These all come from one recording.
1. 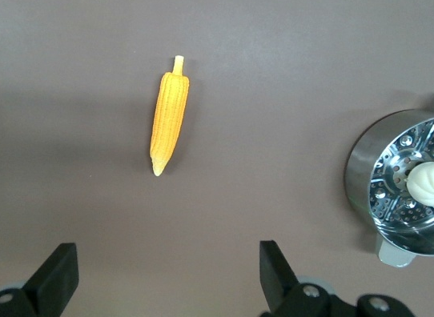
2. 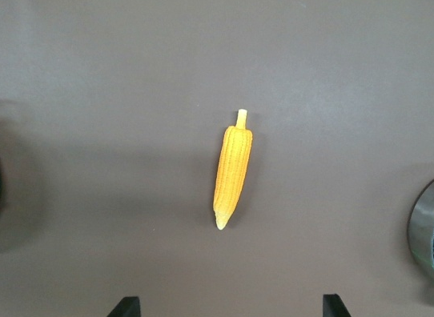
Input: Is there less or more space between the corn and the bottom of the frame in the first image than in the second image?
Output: More.
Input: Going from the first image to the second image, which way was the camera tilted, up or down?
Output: Up.
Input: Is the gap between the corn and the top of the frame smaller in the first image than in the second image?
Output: Yes.
